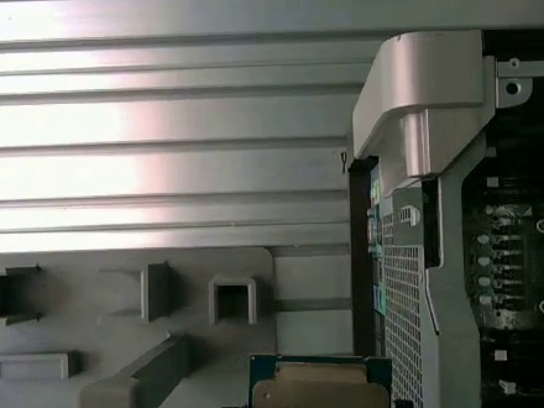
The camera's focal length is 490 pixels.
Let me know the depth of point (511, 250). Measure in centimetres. 33.0 centimetres
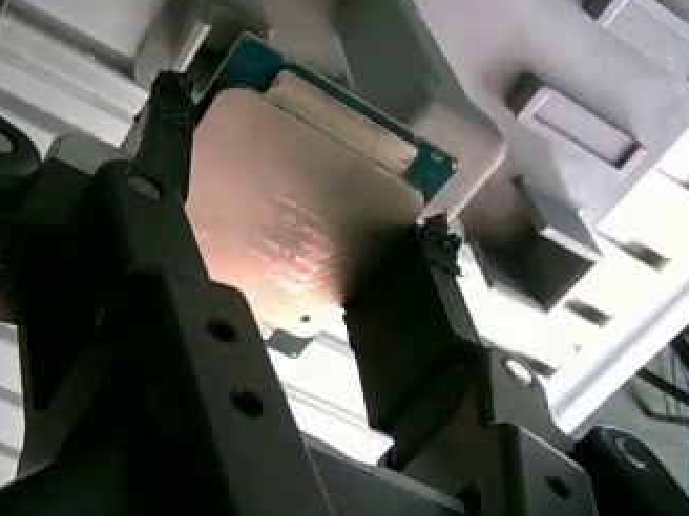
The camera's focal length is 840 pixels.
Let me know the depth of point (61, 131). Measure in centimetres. 35.3 centimetres
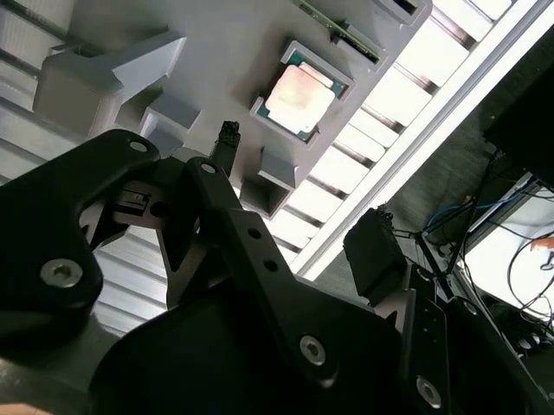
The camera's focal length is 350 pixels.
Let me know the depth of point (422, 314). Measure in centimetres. 9.1 centimetres
